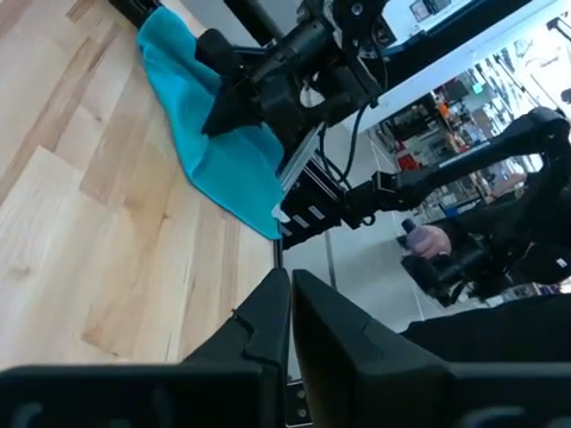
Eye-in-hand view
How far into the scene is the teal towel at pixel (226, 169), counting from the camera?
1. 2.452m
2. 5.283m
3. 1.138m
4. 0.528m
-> 4
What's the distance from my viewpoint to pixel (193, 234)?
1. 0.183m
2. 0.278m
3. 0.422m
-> 3
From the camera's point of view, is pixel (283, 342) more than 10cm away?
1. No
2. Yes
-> 1
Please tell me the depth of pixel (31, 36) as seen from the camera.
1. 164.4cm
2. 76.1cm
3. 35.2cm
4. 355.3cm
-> 3
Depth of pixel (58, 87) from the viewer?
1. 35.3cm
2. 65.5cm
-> 1
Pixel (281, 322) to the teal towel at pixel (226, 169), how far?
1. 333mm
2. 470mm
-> 2
